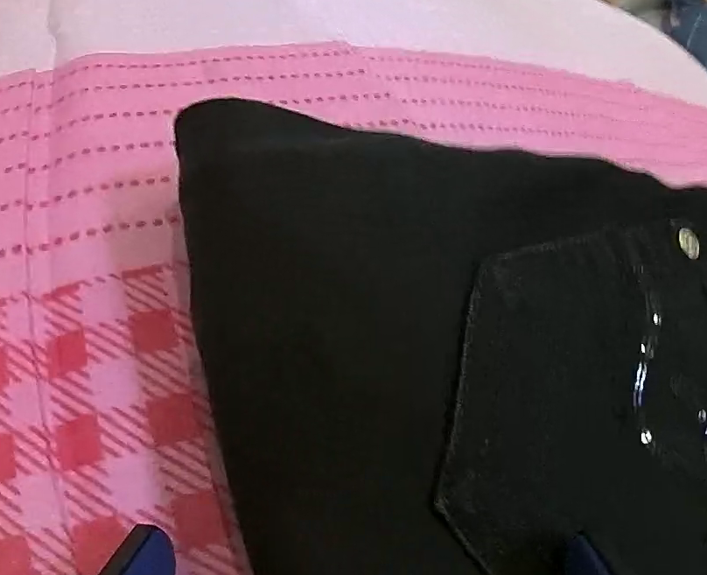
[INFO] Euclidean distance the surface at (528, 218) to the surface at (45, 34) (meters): 0.264
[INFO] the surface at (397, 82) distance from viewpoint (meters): 0.265
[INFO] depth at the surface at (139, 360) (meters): 0.141
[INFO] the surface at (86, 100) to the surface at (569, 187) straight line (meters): 0.195
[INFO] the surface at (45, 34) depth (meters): 0.238
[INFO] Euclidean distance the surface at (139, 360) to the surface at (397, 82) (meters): 0.194
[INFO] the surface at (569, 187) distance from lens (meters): 0.165
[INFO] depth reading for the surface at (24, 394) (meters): 0.126
